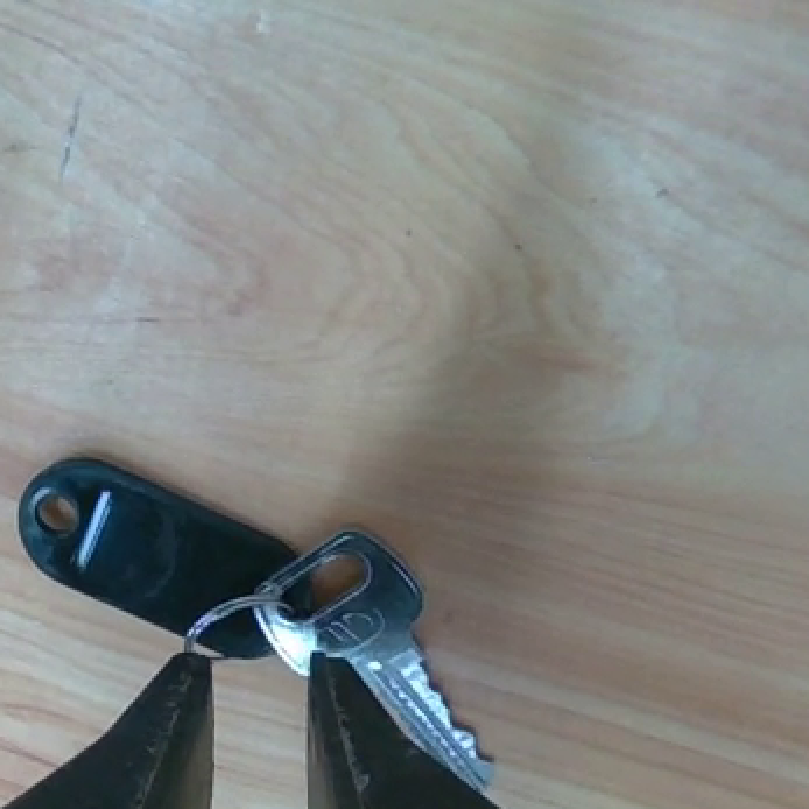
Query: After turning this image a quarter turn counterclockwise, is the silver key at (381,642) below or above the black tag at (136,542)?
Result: above
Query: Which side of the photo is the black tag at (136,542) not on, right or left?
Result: right
